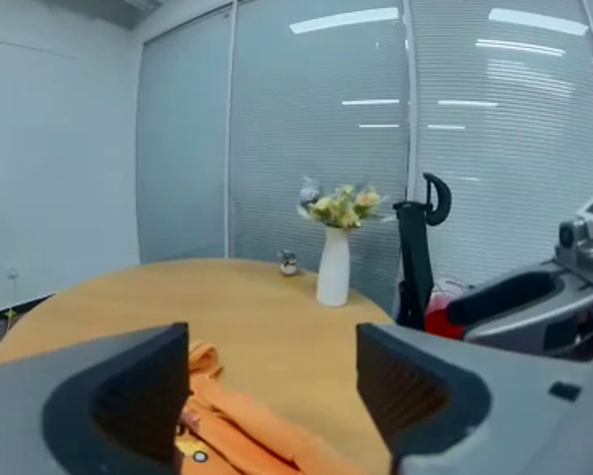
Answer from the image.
**Question:** I'm trying to tell which is farther from the camera, the spot at column 263, row 169 or the spot at column 173, row 381. Answer in a sentence.
**Answer:** For the spot at column 263, row 169 versus the spot at column 173, row 381, the deeper object is the spot at column 263, row 169.

**Question:** Is the spot at column 257, row 365 nearer the camera than the spot at column 169, row 100, or is it the reverse? Answer in a sentence.
**Answer:** The spot at column 257, row 365 and the spot at column 169, row 100 differ in depth, and the closer of them is the spot at column 257, row 365.

**Question:** How far off is the spot at column 326, row 411 from whoever took this picture? Answer in a sentence.
**Answer:** Along the camera's viewing axis, the spot at column 326, row 411 is 14.2 in out.

**Question:** How far from the camera would you say the spot at column 276, row 64 is? Answer in a sentence.
**Answer:** The camera is separated from the spot at column 276, row 64 by 48.2 in.

